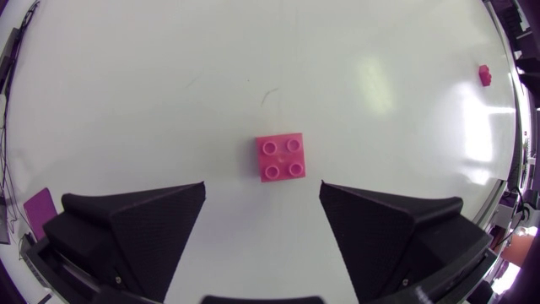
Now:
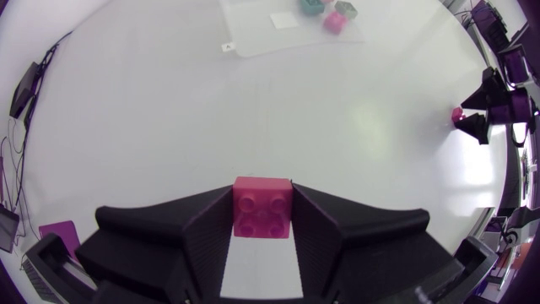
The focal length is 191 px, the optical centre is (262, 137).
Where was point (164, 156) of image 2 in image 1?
[149, 75]
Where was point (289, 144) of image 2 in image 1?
[327, 55]
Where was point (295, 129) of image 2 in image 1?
[333, 37]
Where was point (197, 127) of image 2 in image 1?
[197, 31]
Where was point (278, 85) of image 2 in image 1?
out of view
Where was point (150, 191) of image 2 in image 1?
[128, 127]
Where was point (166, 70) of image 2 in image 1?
out of view
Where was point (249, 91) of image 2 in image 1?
out of view
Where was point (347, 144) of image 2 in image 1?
[393, 67]
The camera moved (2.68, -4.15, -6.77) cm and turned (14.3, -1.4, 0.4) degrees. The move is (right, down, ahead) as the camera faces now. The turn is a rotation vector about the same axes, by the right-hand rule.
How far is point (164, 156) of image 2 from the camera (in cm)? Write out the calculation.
In image 1: (149, 75)
Lens distortion: too large to triangulate
Estimated depth ≈ 22.3 cm
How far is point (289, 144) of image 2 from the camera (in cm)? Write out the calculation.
In image 1: (327, 55)
Lens distortion: too large to triangulate
Estimated depth ≈ 22.7 cm
